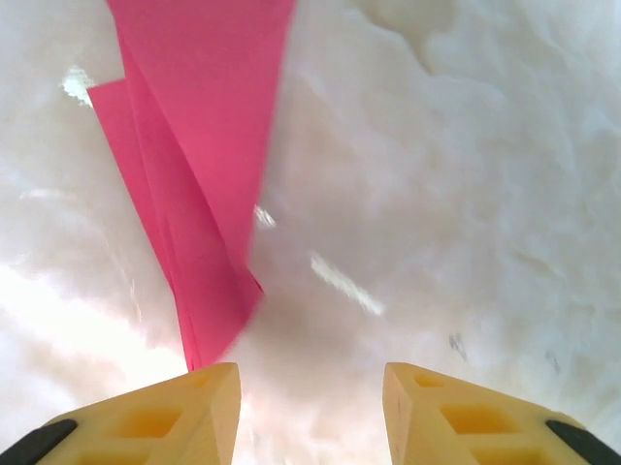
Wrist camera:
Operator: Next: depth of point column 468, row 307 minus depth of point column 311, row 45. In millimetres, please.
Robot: Roughly 35 millimetres.
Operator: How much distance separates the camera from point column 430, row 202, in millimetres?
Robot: Roughly 139 millimetres.
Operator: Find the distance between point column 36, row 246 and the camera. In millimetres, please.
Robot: Roughly 108 millimetres.
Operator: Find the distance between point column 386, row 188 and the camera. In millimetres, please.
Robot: Roughly 133 millimetres.
